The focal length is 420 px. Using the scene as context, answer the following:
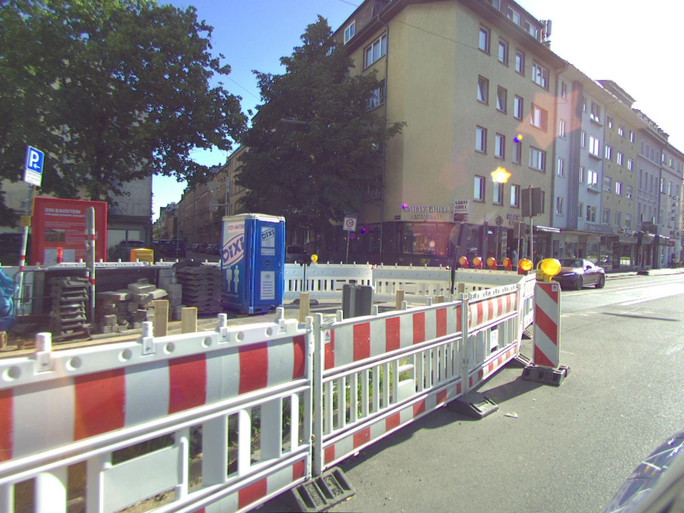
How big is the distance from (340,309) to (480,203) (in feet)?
53.6

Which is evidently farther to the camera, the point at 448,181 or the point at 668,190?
the point at 668,190

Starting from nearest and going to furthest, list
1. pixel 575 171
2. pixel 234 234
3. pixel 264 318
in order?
1. pixel 264 318
2. pixel 234 234
3. pixel 575 171

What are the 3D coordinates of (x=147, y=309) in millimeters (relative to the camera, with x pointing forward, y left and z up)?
(7847, 3694, -974)

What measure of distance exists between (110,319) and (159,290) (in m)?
1.00

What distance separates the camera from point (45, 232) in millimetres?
9308

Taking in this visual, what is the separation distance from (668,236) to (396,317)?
5388 centimetres

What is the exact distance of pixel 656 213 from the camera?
50399mm

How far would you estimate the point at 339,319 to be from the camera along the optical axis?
9280 millimetres

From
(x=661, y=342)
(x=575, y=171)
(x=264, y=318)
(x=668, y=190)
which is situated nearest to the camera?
(x=661, y=342)

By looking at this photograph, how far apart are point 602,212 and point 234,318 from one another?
126ft

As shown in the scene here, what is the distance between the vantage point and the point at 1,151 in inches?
655

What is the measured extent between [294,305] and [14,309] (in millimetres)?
6172

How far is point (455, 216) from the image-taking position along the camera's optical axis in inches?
900

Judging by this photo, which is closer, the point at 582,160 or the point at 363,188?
the point at 363,188

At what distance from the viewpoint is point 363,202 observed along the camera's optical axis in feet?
88.0

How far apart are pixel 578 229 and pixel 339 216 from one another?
18872mm

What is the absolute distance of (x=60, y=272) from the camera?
25.0ft

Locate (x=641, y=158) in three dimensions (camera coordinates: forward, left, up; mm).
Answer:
(45553, -30602, 9716)

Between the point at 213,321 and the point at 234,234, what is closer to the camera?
the point at 213,321

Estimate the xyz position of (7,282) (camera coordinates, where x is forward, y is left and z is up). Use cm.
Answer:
(752, 623, -47)

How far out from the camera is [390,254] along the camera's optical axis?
2399 centimetres

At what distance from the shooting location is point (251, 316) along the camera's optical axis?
952 cm
